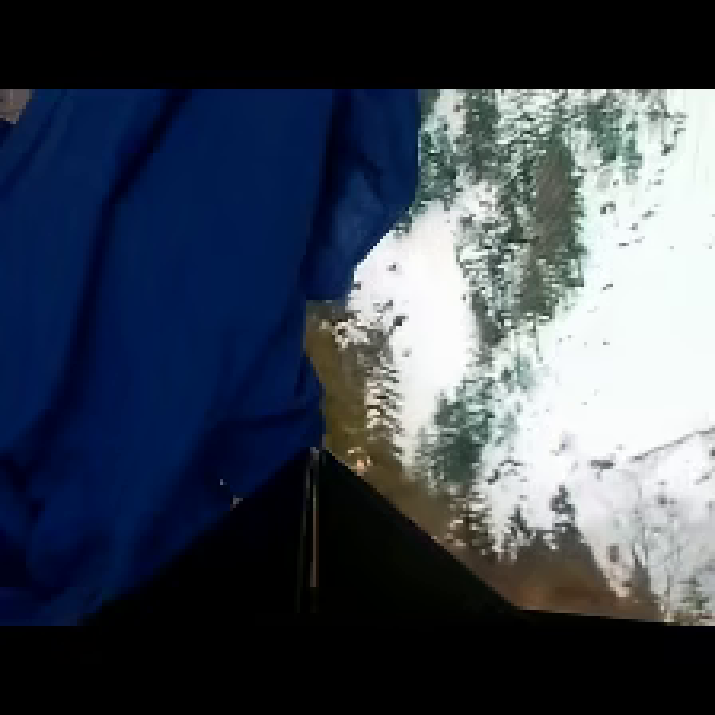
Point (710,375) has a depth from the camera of 11.6 inches.
